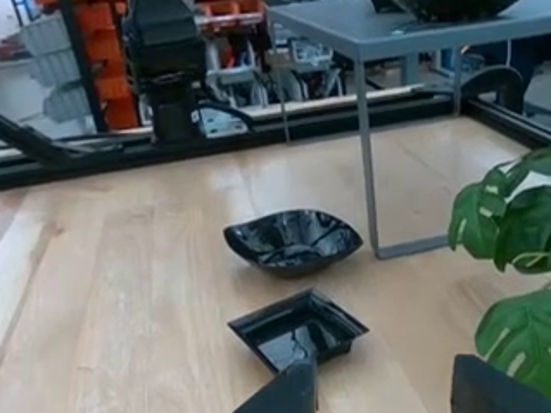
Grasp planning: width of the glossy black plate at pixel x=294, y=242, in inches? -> About 3.2 inches.
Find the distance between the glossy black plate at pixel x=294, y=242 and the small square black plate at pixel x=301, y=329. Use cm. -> Around 9.9 centimetres.
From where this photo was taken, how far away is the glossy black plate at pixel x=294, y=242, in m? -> 0.420 metres or so.
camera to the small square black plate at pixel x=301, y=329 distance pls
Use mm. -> Close to 340 millimetres.
